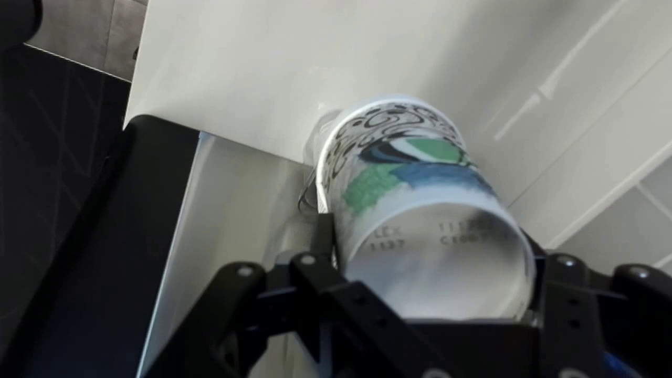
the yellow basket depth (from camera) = Not in this picture
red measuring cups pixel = Not in frame
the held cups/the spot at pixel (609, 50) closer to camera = The held cups
